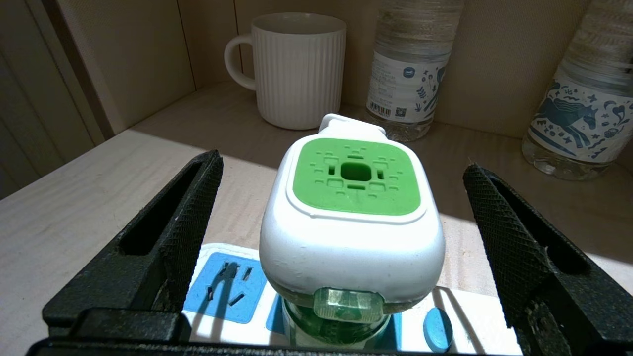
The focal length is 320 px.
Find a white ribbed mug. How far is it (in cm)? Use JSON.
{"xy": [295, 40], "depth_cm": 27.2}
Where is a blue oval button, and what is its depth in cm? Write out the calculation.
Position in the image: (438, 328)
Endpoints: (423, 330), (452, 330)
Apparent span = 452 - 423 = 29 px
True span ≈ 1.2 cm
Depth = focal length × true span / apparent span = 320 × 1.2 / 29 = 13.2 cm
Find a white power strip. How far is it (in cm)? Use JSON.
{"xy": [236, 319], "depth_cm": 13.5}
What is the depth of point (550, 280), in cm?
7.4
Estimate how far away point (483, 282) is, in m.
0.190
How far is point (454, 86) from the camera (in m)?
0.328
